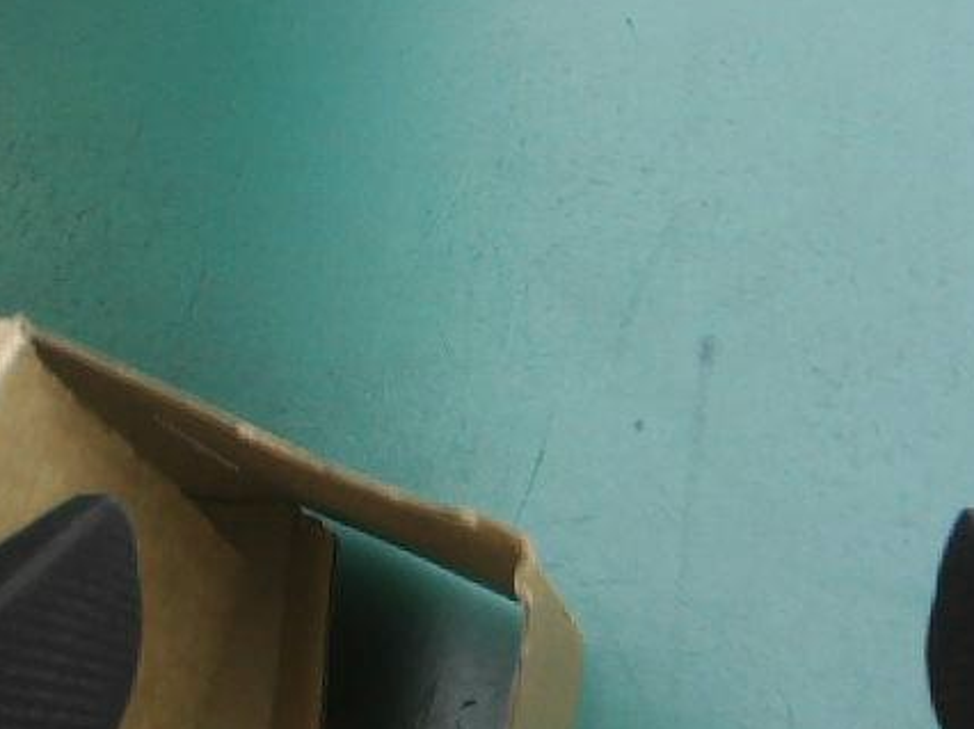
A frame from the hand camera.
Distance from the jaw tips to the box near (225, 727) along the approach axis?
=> Still 0.183 meters.
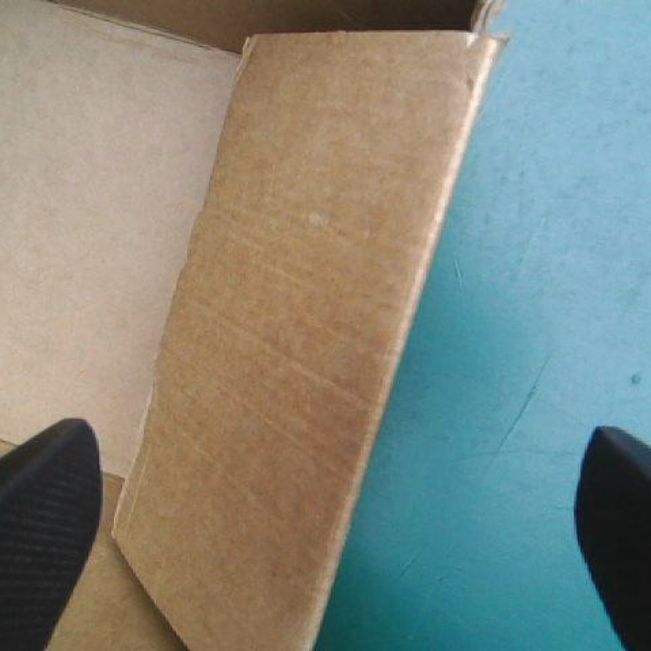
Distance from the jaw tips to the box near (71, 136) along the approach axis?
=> Still 0.169 meters.
